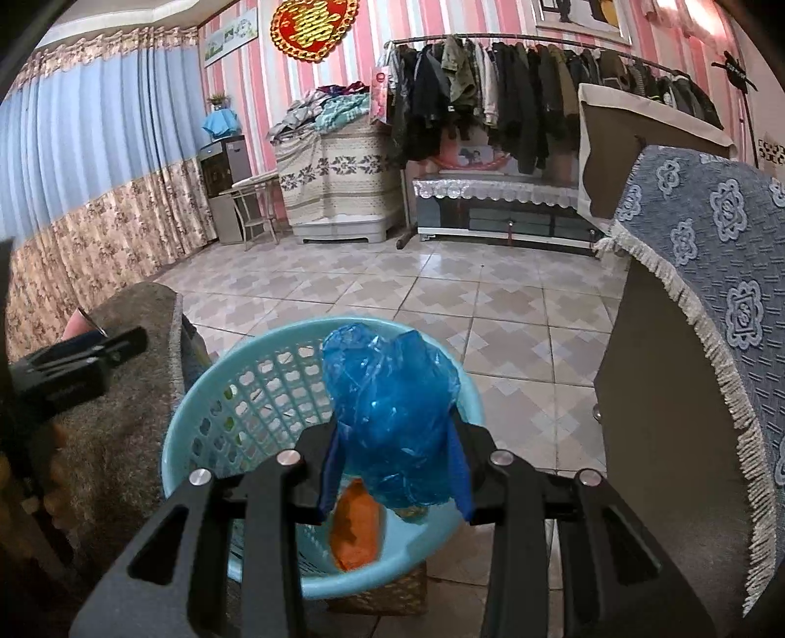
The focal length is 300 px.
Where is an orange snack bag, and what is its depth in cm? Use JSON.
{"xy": [358, 515], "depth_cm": 32.4}
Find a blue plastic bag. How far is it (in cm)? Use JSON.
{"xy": [393, 393], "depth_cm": 10.2}
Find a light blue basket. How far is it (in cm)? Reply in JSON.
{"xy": [249, 408], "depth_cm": 28.2}
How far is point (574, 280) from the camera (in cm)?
132.6
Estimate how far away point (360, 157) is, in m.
1.637
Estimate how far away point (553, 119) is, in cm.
114.0
